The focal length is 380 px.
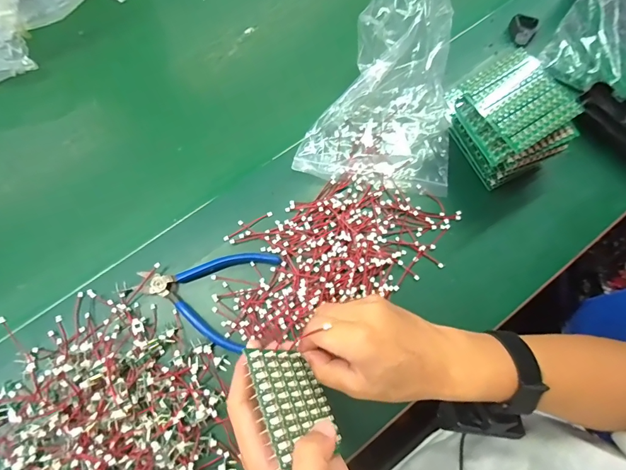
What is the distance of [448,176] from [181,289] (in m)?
0.319

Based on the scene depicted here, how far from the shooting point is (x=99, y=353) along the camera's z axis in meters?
0.372

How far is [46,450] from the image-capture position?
350 mm

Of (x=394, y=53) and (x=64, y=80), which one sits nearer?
(x=394, y=53)

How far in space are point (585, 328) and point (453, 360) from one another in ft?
1.785

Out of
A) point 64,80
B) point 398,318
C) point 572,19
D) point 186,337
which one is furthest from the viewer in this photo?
point 64,80

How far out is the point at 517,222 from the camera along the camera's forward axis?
419 mm

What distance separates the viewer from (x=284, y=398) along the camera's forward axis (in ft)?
0.863

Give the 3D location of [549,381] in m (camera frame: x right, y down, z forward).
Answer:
(0.214, 0.132, 0.329)

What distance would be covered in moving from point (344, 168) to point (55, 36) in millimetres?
414

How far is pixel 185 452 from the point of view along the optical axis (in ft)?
1.121

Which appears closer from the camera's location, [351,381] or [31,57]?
[351,381]

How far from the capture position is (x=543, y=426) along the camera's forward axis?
349 mm

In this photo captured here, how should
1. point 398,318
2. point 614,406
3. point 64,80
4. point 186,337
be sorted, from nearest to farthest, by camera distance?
point 398,318 → point 614,406 → point 186,337 → point 64,80

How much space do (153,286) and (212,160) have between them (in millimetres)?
199

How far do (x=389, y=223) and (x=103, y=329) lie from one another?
0.312 metres

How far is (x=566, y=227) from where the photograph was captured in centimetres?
41.9

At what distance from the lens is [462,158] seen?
430mm

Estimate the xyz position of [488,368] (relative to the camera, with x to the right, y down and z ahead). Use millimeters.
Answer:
(130, 99, 273)

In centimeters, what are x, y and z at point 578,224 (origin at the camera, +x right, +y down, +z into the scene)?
(30.6, -1.2, 42.0)

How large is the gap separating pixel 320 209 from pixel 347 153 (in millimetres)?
74

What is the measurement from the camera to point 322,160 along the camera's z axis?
16.85 inches

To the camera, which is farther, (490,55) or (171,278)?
(490,55)
